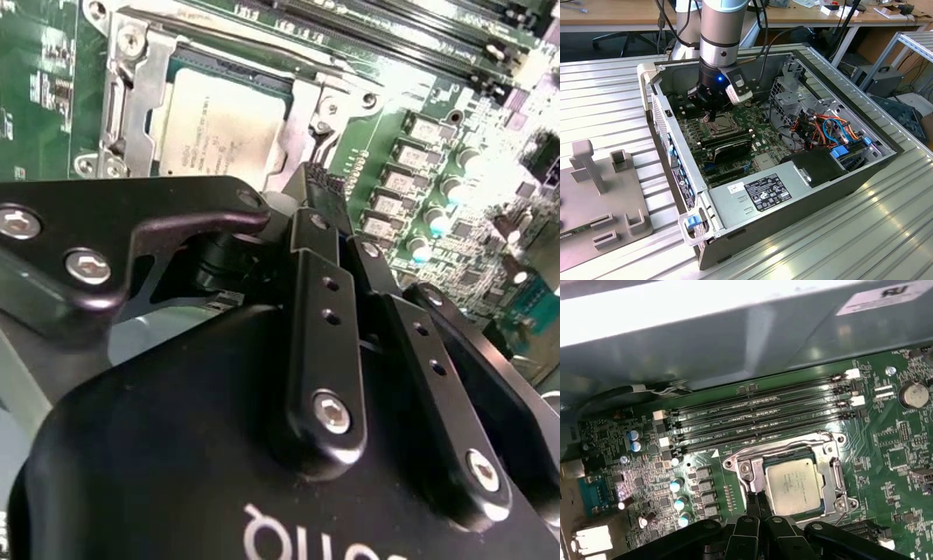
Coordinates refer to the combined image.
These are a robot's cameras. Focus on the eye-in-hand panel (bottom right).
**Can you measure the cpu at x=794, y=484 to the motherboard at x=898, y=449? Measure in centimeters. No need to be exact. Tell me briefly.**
Between the cpu at x=794, y=484 and the motherboard at x=898, y=449, the distance is 10 cm.

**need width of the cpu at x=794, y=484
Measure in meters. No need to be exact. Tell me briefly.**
The cpu at x=794, y=484 measures 0.04 m across.

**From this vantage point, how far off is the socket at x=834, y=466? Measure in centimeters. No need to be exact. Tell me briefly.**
From the lens, the socket at x=834, y=466 is about 19 cm away.

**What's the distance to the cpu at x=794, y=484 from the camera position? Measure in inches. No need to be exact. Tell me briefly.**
Relative to the camera, the cpu at x=794, y=484 sits at a depth of 7 in.

